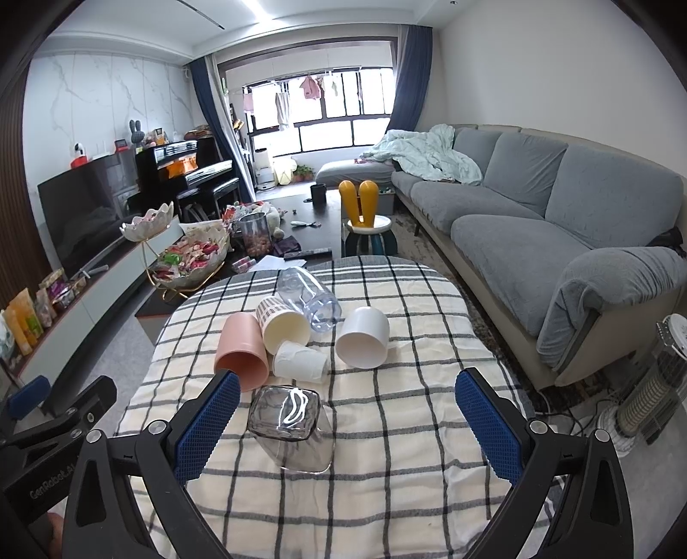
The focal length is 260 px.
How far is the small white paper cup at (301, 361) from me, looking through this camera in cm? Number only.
32.1
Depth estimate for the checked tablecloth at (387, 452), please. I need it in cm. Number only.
24.8
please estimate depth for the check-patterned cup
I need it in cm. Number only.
36.0
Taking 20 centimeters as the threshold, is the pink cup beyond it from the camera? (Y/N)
Y.
